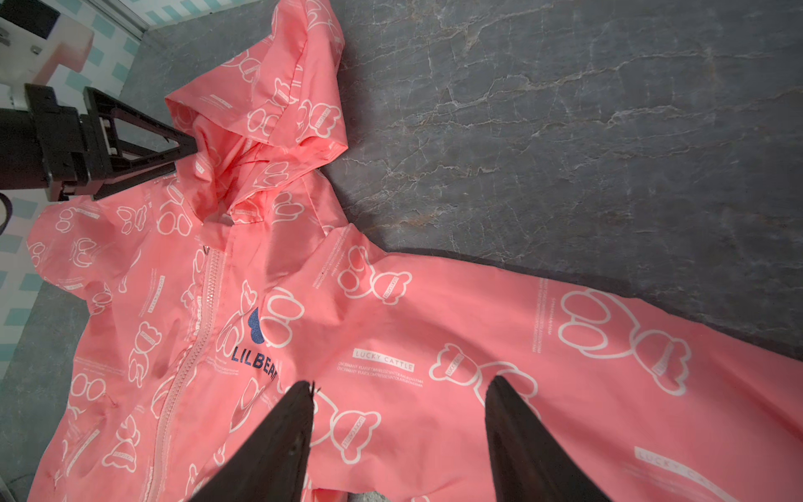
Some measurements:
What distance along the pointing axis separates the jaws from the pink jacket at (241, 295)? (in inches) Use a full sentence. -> For the fingertips to be even with the pink jacket at (241, 295), the arm must advance 6.9 inches.
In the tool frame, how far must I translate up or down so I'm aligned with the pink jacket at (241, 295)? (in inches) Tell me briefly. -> Shift 3.5 inches down.
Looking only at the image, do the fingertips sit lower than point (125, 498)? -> No.
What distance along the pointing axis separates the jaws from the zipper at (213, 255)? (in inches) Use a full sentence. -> For the fingertips to be even with the zipper at (213, 255), the arm must advance 8.5 inches.
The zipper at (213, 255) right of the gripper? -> No.
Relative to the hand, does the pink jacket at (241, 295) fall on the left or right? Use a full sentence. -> With the gripper as reference, the pink jacket at (241, 295) sits to the left.
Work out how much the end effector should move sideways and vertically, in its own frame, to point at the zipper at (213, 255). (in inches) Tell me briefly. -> Move the gripper 8.2 inches left and 2.5 inches down.
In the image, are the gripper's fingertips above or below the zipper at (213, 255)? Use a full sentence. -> In the image, the gripper's fingertips are below the zipper at (213, 255).
